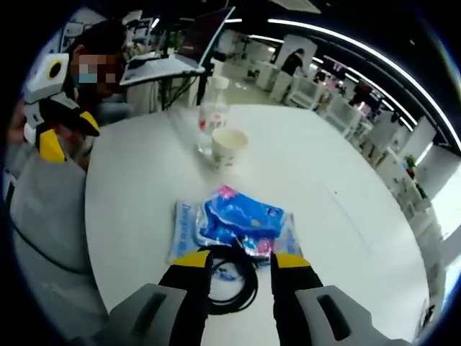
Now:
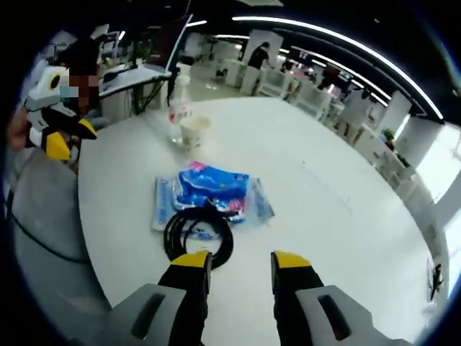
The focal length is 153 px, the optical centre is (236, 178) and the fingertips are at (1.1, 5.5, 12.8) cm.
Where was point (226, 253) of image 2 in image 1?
[246, 297]
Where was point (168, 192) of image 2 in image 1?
[191, 220]
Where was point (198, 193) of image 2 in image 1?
[225, 228]
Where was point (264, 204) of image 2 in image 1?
[295, 246]
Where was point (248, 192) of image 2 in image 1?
[281, 234]
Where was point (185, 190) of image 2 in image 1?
[210, 222]
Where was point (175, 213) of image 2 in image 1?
[197, 248]
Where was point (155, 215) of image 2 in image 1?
[172, 247]
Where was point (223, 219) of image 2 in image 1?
[250, 263]
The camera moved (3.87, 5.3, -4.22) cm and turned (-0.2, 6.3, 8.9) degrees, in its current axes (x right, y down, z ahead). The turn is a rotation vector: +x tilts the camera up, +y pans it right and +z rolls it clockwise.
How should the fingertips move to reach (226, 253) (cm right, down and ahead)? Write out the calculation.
Same point in image 1: (246, 297)
Lens distortion: too large to triangulate
Estimated depth ≈ 21.4 cm
Right of the camera ≈ -1.6 cm
Down from the camera ≈ 11.3 cm
From the fingertips = (right, down, depth) - fingertips = (-1.6, 11.3, 21.4) - (1.1, 5.5, 12.8) = (-2.7, 5.8, 8.6) cm
Between the fingers? no
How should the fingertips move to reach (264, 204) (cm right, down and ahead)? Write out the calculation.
Same point in image 1: (295, 246)
Lens distortion: too large to triangulate
Estimated depth ≈ 28.1 cm
Right of the camera = (x - centre x) × depth / focal length = (264 - 236) × 28.1 / 153 = 5.1 cm
Down from the camera = (y - centre y) × depth / focal length = (204 - 178) × 28.1 / 153 = 4.8 cm
From the fingertips = (right, down, depth) - fingertips = (5.1, 4.8, 28.1) - (1.1, 5.5, 12.8) = (4.0, -0.7, 15.3) cm
Between the fingers? no
